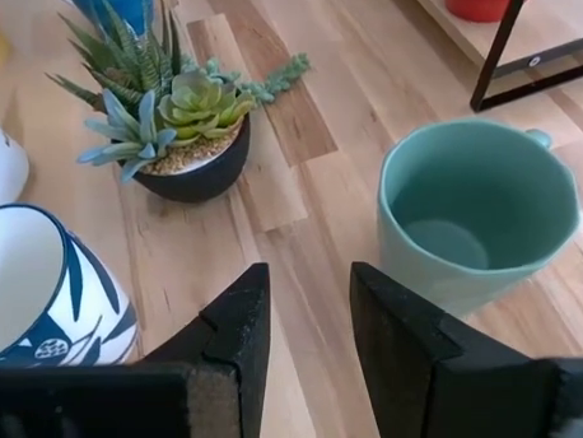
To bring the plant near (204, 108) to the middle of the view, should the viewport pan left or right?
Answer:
left
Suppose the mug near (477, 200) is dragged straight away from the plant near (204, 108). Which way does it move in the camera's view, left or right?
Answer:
right
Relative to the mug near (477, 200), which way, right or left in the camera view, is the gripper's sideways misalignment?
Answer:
left
